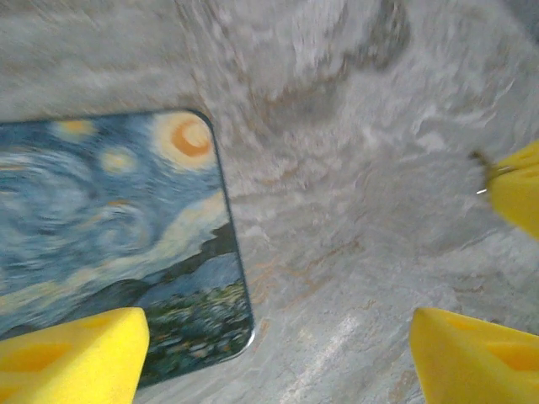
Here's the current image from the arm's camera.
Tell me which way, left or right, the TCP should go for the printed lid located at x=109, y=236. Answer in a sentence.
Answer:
Relative to the end effector, the printed lid located at x=109, y=236 falls on the left.
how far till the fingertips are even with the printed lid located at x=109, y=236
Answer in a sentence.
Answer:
For the fingertips to be even with the printed lid located at x=109, y=236, the arm must advance 60 millimetres.
